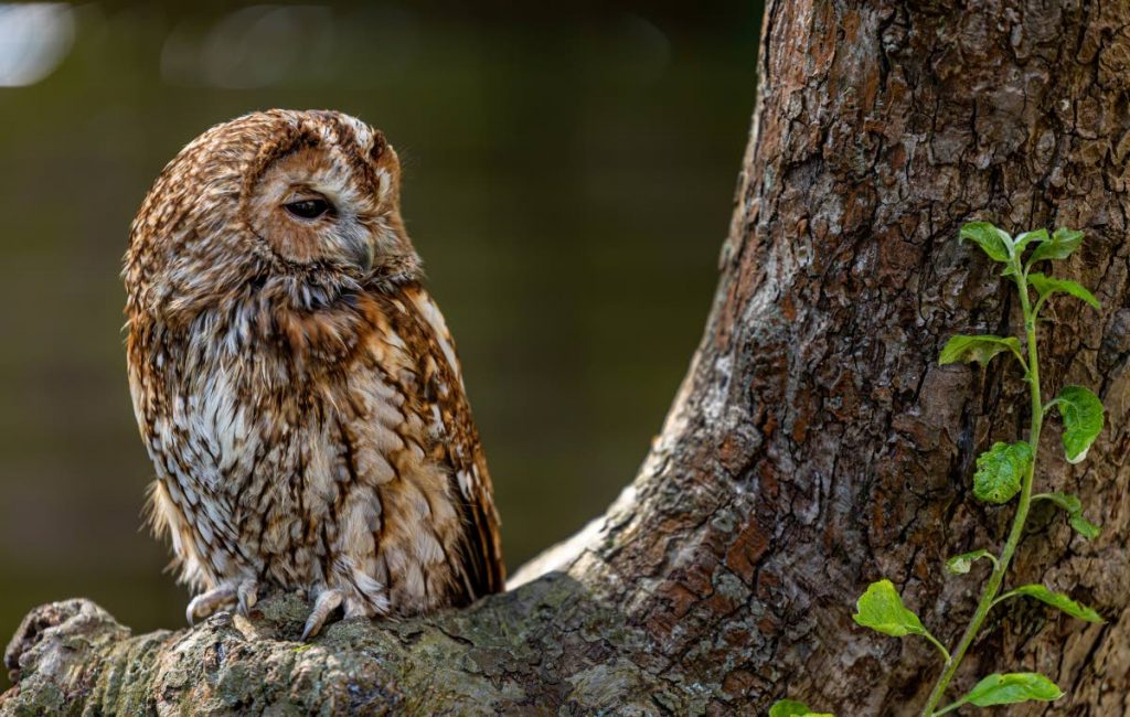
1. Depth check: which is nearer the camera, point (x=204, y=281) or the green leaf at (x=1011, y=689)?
The green leaf at (x=1011, y=689).
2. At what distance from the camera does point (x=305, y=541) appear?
Approximately 1196mm.
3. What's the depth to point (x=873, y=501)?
Approximately 1078mm.
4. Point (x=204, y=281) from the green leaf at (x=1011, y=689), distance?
Approximately 641mm.
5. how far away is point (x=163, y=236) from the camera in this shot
Approximately 1184mm.
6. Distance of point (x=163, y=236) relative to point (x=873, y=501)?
Approximately 560mm.
